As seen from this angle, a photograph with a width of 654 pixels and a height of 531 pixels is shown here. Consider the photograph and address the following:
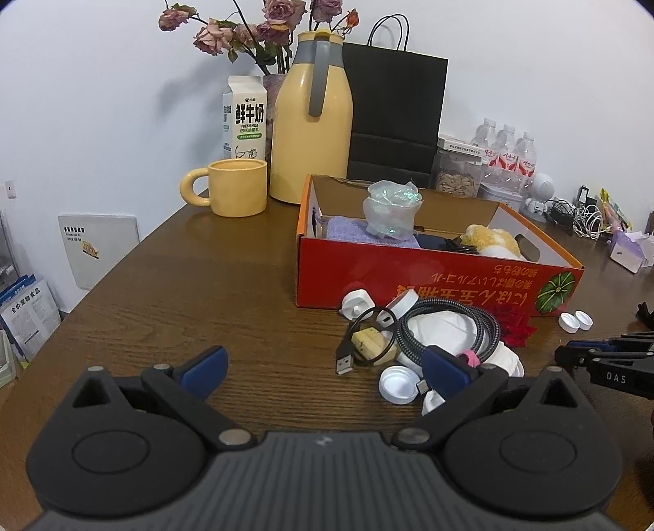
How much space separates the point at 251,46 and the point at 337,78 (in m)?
0.24

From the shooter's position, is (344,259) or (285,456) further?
(344,259)

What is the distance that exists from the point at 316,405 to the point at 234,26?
0.69m

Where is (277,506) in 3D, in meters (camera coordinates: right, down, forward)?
(-0.008, 0.039, 0.039)

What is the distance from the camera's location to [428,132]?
1.860 ft

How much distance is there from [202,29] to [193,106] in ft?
1.00

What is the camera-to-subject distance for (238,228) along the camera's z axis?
0.42m

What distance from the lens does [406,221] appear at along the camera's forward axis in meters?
0.30

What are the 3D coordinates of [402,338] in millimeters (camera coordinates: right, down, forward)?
(59, 50, 225)

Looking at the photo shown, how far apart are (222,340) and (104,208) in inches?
36.00

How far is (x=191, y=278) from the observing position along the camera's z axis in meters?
0.31

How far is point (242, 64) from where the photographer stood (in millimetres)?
606

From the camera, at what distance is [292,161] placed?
485mm

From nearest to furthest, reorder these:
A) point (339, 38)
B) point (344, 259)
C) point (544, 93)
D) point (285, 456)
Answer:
point (285, 456) < point (344, 259) < point (339, 38) < point (544, 93)

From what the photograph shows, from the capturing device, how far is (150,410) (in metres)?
0.08

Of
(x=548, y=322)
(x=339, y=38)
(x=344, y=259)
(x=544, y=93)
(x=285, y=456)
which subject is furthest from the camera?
(x=544, y=93)

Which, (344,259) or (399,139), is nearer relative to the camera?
(344,259)

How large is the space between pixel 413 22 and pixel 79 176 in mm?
1109

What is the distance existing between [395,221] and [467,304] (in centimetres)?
11.0

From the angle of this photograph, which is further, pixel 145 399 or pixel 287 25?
pixel 287 25

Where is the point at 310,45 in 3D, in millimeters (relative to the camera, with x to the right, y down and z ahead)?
(-24, -372, 398)

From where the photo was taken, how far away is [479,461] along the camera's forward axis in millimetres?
46

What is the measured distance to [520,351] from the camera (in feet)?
0.81
